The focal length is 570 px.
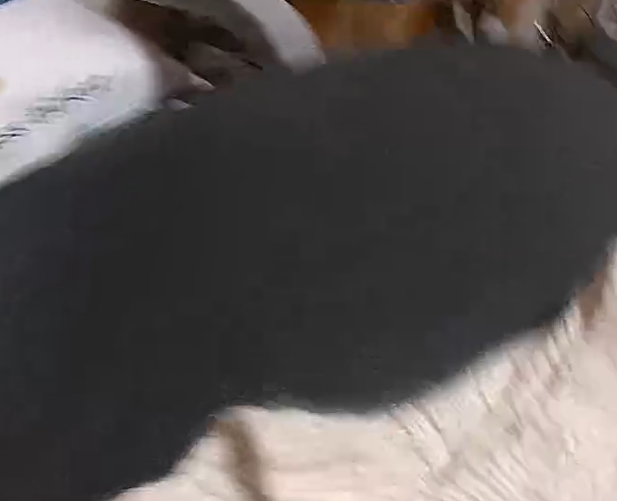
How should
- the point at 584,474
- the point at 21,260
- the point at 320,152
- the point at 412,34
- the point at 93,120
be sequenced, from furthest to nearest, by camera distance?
the point at 412,34, the point at 93,120, the point at 320,152, the point at 21,260, the point at 584,474

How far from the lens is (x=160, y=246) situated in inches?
9.42

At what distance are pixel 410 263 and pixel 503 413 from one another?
9.7 centimetres

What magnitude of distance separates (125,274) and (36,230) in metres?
0.059

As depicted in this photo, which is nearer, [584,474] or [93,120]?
[584,474]

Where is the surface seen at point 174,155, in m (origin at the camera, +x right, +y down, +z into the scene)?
(-0.071, -0.053, 0.298)

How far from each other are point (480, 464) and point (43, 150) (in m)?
0.605

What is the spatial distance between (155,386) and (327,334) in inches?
2.56

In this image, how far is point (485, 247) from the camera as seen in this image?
26.3cm

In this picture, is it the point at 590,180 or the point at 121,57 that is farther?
the point at 121,57

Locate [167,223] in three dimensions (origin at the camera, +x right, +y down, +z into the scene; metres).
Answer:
(-0.063, -0.014, 0.252)

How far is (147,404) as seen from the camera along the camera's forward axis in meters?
0.176

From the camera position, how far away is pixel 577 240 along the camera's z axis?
0.925ft

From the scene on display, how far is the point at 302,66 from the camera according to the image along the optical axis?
41.6 centimetres

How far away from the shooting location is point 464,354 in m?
0.206

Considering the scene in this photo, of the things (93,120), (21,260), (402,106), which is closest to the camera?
(21,260)

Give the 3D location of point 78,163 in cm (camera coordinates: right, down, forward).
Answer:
(-12.2, -5.3, 29.0)

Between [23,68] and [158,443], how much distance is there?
1.959 ft

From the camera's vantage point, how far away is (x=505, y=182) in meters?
0.315

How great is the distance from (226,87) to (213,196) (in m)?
0.135

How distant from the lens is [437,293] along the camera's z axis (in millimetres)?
232

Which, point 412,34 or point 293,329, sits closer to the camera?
point 293,329

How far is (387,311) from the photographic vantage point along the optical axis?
221 millimetres
